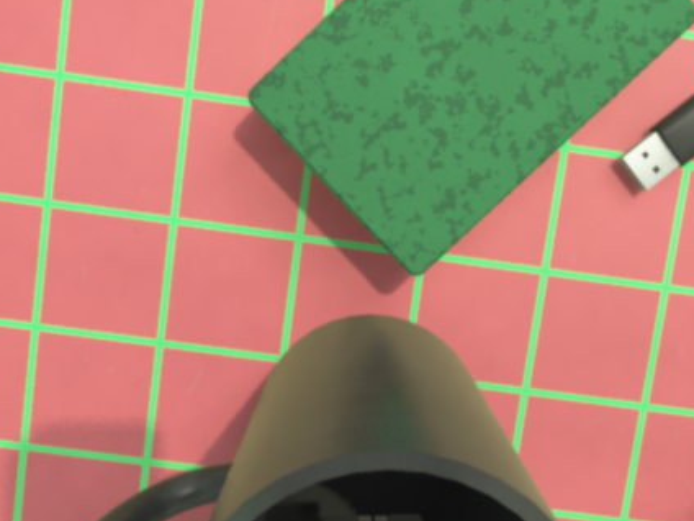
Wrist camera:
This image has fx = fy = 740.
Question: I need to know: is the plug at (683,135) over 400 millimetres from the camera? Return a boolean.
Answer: false

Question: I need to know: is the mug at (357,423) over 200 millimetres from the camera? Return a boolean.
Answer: false

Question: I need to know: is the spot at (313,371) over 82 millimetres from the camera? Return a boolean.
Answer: true

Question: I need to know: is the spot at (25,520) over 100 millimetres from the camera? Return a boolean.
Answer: true

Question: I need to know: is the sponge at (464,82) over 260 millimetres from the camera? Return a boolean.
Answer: false

